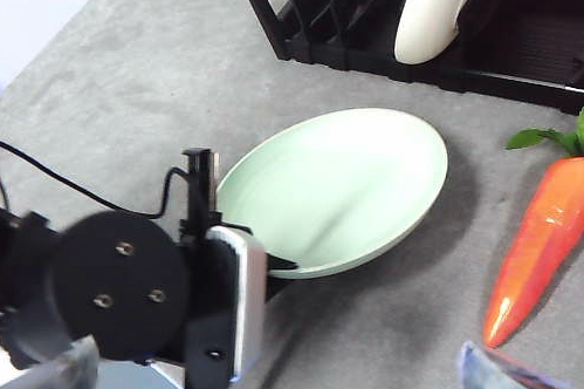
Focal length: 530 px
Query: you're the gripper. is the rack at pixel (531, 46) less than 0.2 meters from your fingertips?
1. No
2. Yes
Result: 1.
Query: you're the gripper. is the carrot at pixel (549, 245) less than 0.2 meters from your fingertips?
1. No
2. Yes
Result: 1.
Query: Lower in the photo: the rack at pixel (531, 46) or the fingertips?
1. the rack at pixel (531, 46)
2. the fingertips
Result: 2.
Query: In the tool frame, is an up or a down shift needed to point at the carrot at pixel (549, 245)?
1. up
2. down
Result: 2.
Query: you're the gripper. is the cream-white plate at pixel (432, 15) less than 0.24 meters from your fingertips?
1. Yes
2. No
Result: 2.
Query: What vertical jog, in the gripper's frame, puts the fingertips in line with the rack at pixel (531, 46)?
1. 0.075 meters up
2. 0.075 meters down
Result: 1.
